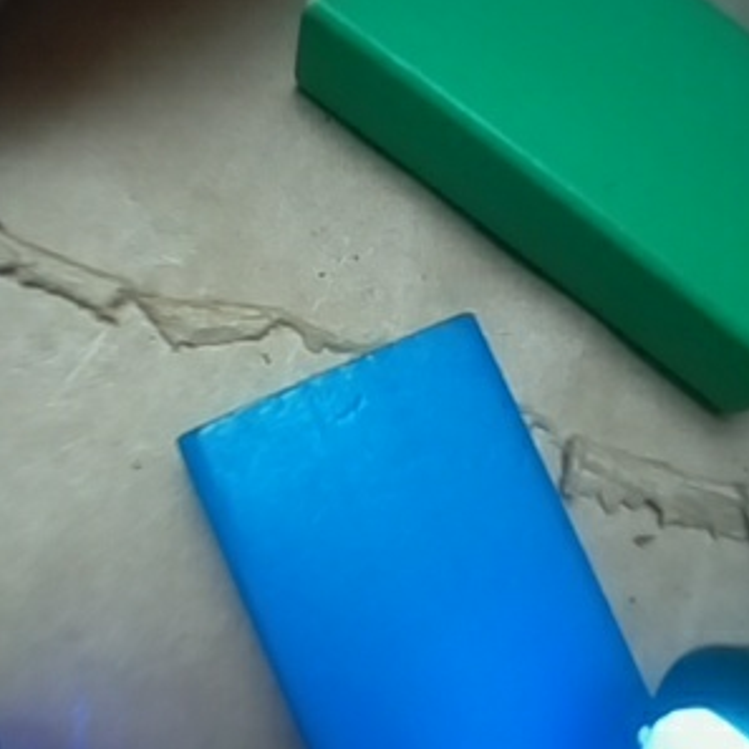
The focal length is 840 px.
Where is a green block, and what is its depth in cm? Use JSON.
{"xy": [498, 39], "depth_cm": 7.8}
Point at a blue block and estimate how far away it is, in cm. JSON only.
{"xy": [447, 654], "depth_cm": 7.0}
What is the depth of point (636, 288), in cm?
8.0
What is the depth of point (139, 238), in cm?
8.8
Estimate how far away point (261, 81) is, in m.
0.092
